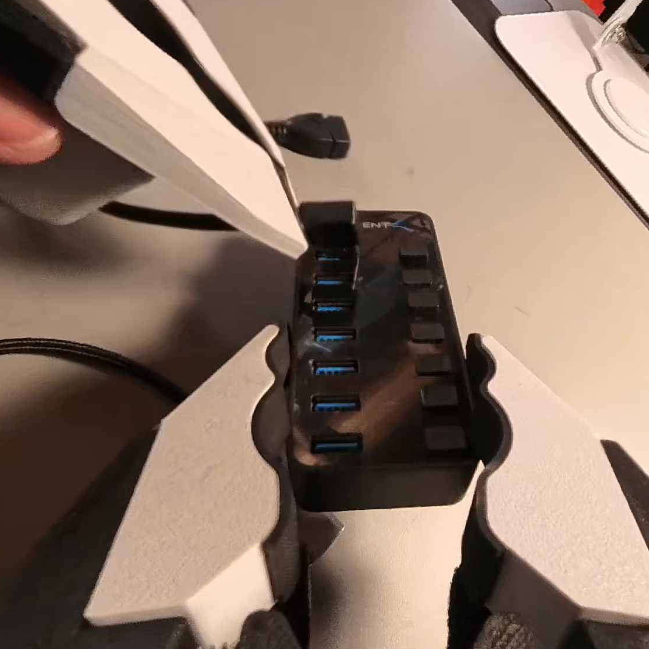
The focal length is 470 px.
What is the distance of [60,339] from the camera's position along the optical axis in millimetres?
158

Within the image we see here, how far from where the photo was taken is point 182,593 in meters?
0.064

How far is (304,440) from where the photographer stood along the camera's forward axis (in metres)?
0.116

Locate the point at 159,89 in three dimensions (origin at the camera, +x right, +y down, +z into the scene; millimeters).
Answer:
(-33, -48, 109)

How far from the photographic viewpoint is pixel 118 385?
0.161 metres

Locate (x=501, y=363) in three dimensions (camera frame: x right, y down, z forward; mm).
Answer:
(44, 10, 110)

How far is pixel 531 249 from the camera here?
0.842 feet

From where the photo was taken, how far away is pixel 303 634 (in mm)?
136

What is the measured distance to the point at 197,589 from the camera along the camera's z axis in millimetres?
64

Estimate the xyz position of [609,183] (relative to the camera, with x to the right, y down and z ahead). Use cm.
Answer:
(20.1, -9.7, 31.5)

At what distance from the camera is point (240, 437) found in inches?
3.60

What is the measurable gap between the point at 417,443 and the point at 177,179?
85mm

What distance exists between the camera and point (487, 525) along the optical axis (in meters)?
0.068
